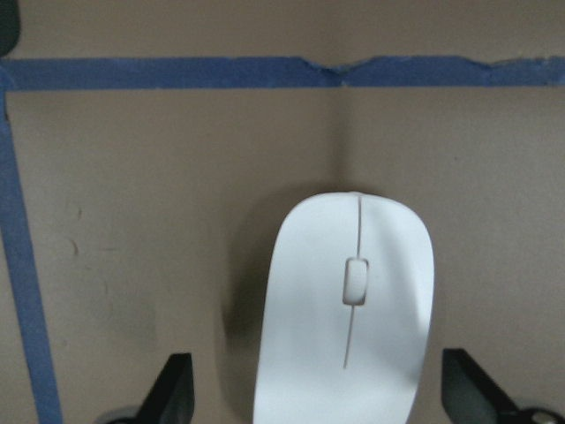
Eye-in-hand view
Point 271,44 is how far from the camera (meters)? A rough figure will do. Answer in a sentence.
From where the picture was taken, point 271,44 is about 0.14 m away.
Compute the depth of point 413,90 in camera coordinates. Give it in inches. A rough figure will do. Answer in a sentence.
Point 413,90 is at a depth of 6 in.
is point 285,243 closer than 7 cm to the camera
no
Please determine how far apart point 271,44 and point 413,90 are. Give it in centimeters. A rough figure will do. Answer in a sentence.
Point 271,44 and point 413,90 sit about 5 cm from each other.
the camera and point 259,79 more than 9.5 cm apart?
yes
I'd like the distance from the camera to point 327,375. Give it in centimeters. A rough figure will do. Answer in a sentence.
From the viewpoint of this photo, point 327,375 is 14 cm away.
